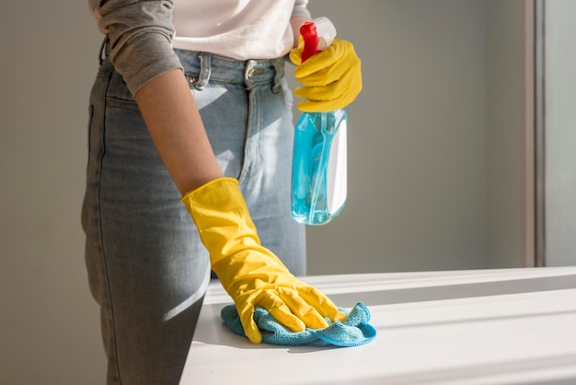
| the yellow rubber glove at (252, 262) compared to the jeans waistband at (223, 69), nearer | the yellow rubber glove |
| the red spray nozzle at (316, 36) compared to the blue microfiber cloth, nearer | the blue microfiber cloth |
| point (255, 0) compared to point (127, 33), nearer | point (127, 33) |
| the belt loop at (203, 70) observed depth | 1.53m |
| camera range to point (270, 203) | 1.61m |
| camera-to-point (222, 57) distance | 1.55m |
